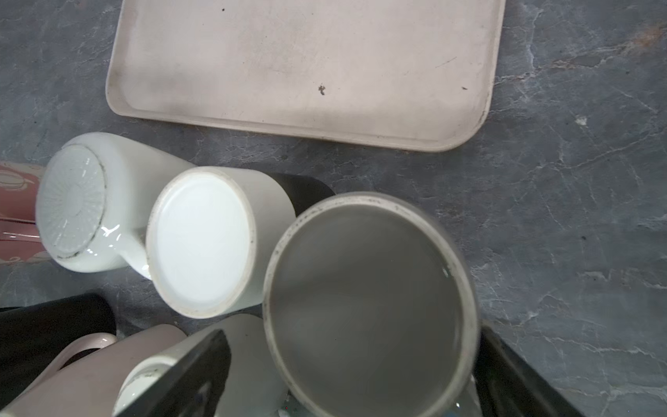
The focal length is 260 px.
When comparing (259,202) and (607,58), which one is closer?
(259,202)

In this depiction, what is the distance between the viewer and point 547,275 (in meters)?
0.16

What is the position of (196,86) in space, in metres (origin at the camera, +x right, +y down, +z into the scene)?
(-0.137, -0.115, 0.268)

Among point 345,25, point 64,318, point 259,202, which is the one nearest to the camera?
point 259,202

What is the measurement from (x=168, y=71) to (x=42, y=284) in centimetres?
28.8

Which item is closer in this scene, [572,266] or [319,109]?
[572,266]

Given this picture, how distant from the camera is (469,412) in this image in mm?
177

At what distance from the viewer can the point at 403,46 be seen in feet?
0.64

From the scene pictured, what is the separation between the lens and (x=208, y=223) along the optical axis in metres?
0.13

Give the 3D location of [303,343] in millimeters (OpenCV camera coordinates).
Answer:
(-11, 45, 98)

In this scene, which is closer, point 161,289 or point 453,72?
point 161,289

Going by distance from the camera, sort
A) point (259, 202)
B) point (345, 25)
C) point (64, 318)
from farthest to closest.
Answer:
point (64, 318) → point (345, 25) → point (259, 202)

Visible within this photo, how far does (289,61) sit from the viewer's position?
23.1 centimetres

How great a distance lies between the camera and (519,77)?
0.17 metres

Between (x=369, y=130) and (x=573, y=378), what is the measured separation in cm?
20.0

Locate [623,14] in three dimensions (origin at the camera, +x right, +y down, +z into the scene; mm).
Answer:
(185, -116, 151)

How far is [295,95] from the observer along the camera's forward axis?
0.748 ft

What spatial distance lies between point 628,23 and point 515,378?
0.22 metres

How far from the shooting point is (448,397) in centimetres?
8.0

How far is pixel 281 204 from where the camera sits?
0.14m

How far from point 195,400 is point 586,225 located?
0.709 feet

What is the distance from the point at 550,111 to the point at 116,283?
1.381 feet
